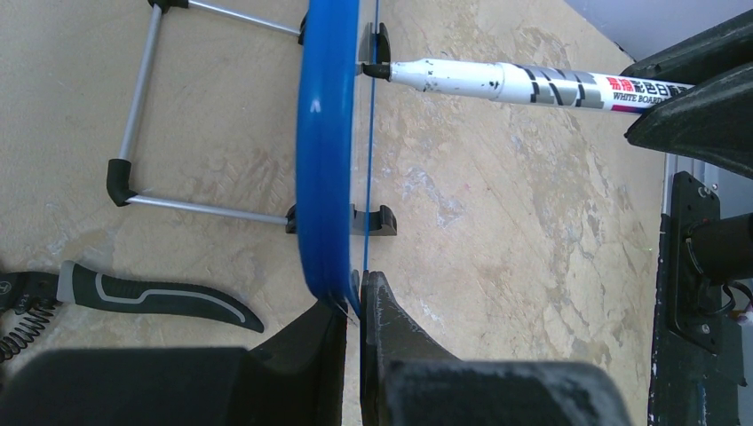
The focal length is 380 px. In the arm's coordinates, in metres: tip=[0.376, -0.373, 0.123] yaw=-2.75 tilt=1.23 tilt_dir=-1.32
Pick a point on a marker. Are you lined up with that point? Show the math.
Marker: at (500, 82)
Going straight down, the gripper lands at: (308, 309)
Error right in the picture ≈ 0.010 m
Error up in the picture ≈ 0.038 m
Picture right, in the arm's axes = (cos(yaw), sin(yaw)) = (cos(-2.75), sin(-2.75)) = (-0.924, -0.382)
Picture up, in the arm's axes = (-sin(yaw), cos(yaw)) = (0.382, -0.924)
Move = error right · picture right + error up · picture up = 0.010 · (-0.924, -0.382) + 0.038 · (0.382, -0.924) = (0.005, -0.039) m
Target = tip + move = (0.376, -0.373) + (0.005, -0.039) = (0.381, -0.412) m
Length of the move = √(0.005² + (-0.039)²) = 0.039 m
Lined up (within 0.02 m)? 0.039 ≥ 0.02, so no
